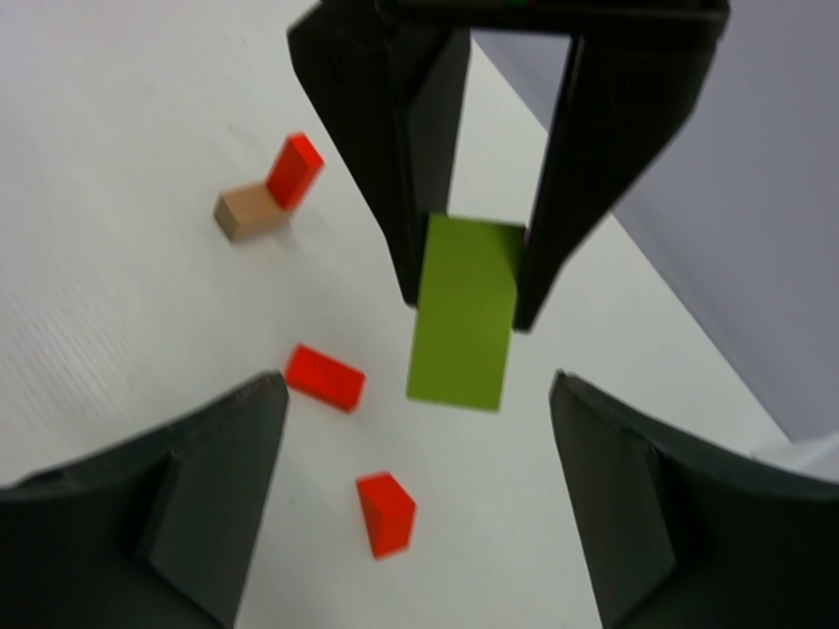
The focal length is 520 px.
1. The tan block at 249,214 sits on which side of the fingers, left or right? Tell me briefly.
Looks like left.
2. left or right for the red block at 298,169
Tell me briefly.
left
